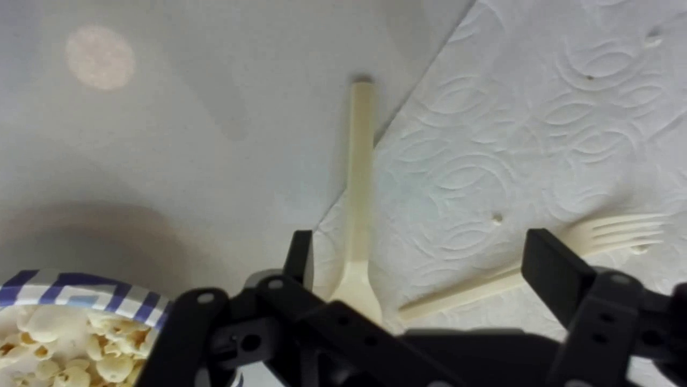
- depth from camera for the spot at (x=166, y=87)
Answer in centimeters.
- Roughly 15.5 cm.
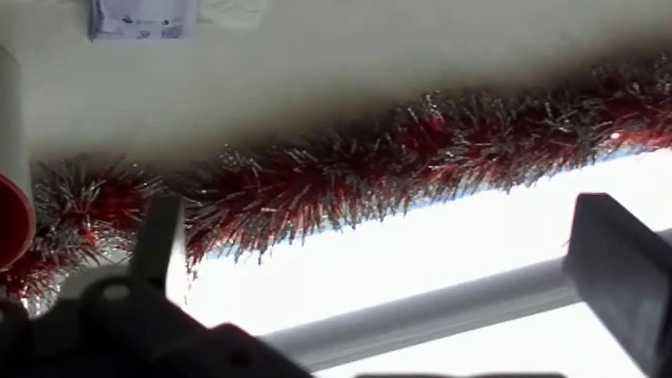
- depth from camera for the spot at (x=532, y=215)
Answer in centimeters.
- Roughly 61.7 cm.
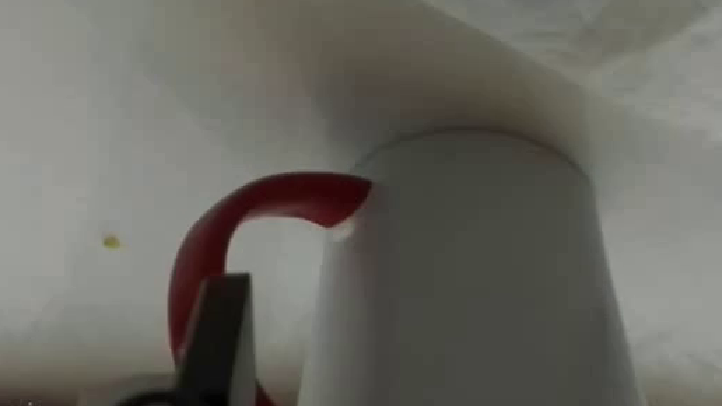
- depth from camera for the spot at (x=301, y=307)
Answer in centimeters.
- Roughly 31.8 cm.
